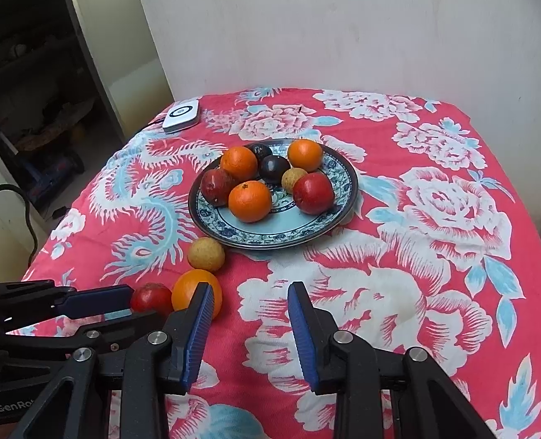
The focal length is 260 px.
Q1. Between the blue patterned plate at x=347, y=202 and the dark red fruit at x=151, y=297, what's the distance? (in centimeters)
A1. 15.5 cm.

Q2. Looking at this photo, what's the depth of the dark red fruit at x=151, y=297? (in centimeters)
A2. 14.3 cm.

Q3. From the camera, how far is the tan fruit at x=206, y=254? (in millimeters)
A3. 167 mm.

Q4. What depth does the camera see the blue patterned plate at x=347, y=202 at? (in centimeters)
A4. 19.0 cm.

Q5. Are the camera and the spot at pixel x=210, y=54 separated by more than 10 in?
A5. Yes.

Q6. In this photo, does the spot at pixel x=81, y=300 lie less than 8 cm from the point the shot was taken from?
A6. No.

